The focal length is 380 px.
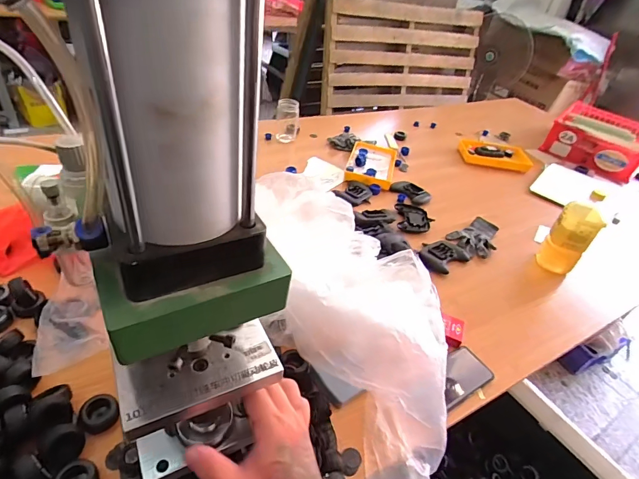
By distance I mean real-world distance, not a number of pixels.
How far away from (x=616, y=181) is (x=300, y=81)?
1.816 m

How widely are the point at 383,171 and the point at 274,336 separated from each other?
0.758m

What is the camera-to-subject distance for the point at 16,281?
0.635 metres

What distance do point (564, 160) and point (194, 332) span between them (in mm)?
1760

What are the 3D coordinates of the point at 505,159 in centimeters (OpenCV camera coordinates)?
(72.1, -31.1, 149.7)

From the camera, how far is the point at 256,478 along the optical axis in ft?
1.096

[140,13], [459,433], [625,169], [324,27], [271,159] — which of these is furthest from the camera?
[324,27]

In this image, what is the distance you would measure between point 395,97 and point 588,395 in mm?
2011

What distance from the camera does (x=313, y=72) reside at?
7.906 feet

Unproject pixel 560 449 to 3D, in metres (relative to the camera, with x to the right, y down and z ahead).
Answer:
(0.625, 0.546, 1.001)

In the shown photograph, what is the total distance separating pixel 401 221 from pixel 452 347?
39.9 centimetres

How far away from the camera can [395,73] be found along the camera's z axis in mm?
2476

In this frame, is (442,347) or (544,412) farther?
(544,412)

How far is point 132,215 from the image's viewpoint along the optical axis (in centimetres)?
20.7

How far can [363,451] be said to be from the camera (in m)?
0.558

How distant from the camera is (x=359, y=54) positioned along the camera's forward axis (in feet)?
7.540

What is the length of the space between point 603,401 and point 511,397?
770 mm

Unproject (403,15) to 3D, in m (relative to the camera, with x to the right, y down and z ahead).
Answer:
(0.485, -1.300, 2.218)

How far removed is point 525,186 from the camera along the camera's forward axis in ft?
4.804

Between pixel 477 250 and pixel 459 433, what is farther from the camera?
pixel 459 433

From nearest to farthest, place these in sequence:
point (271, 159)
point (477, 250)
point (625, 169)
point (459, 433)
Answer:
point (477, 250) → point (459, 433) → point (271, 159) → point (625, 169)

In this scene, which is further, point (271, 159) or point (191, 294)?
point (271, 159)

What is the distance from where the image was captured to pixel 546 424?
102.1cm
